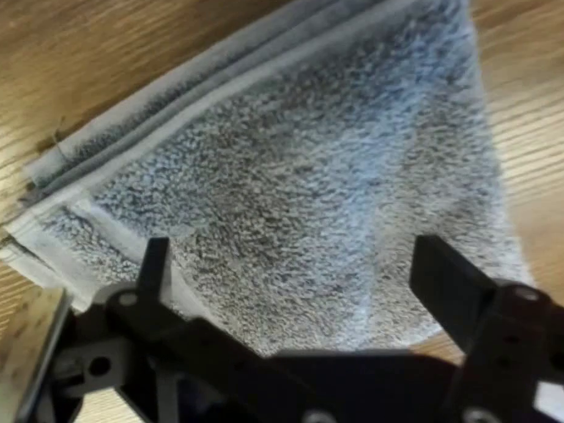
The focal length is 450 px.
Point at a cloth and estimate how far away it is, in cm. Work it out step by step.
Pixel: (301, 152)
Opposite edges: (3, 243), (491, 137)
Size in pixels = sqrt((491 - 3)**2 + (243 - 137)**2) = 499 px
Physical size ~ 19.5 cm
Distance from the camera = focal length * physical size / size in pixels = 450 * 19.5 / 499 = 17.6 cm
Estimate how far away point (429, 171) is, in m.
0.167
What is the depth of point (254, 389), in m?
0.076
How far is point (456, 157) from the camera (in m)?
0.165
